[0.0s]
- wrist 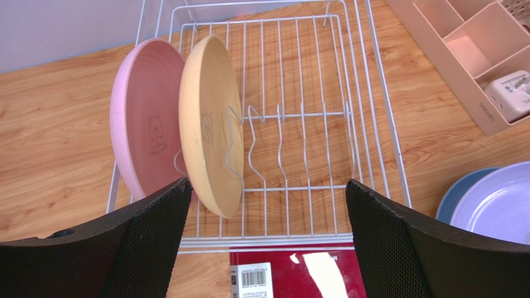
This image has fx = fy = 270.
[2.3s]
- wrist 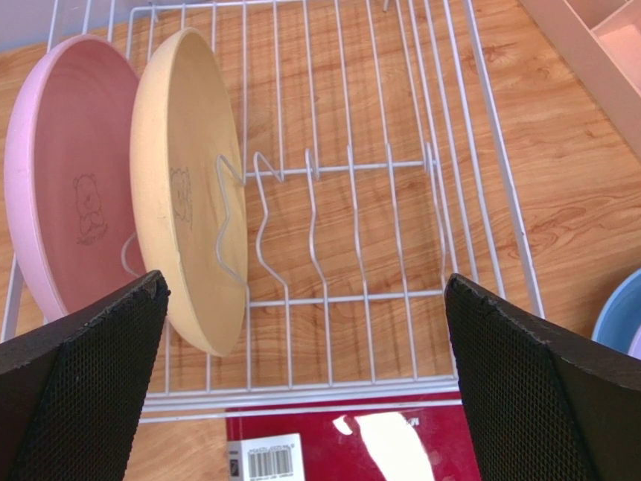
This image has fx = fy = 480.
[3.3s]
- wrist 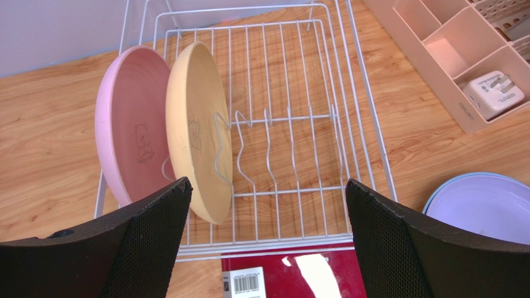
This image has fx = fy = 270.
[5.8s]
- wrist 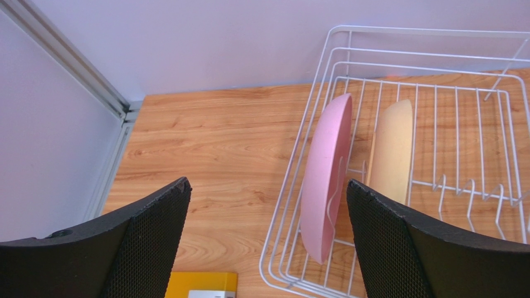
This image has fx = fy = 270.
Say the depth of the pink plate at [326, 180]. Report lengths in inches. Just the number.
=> 9.0
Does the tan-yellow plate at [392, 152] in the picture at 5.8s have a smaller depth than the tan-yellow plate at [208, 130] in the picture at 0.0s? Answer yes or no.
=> Yes.
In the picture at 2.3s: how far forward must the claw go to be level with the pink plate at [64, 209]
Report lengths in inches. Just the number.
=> 4.0
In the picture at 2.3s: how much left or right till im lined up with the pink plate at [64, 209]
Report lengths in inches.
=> 5.5 to the left
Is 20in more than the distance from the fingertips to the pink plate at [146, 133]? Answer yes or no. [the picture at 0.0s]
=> Yes.
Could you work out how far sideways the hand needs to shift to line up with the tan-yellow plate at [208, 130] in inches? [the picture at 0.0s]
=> 2.8 to the left
